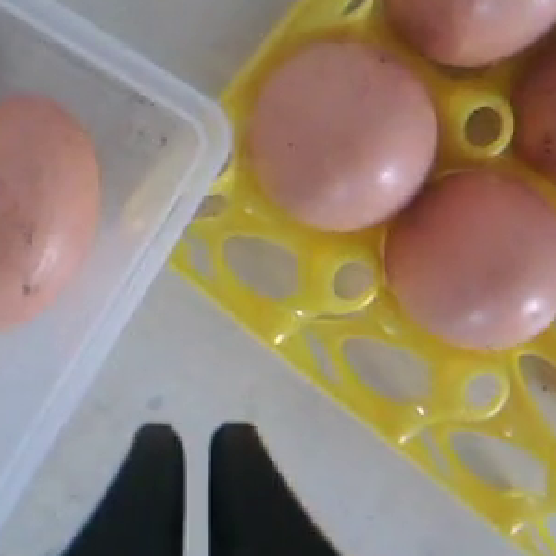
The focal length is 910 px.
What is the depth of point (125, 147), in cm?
25.3
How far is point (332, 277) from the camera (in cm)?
22.8
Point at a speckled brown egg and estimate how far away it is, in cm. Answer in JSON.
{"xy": [343, 121], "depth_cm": 19.6}
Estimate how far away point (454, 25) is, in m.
0.202
